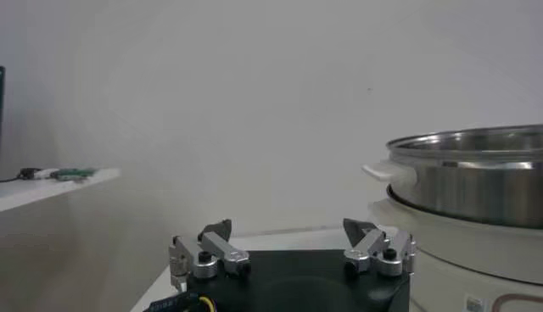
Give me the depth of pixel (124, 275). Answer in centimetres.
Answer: 74 cm
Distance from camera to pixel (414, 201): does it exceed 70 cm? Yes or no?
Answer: no
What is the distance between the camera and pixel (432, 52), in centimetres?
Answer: 62 cm
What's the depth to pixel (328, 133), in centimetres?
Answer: 65 cm
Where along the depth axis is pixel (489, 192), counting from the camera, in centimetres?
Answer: 26 cm
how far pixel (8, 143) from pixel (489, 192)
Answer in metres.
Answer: 0.99 m
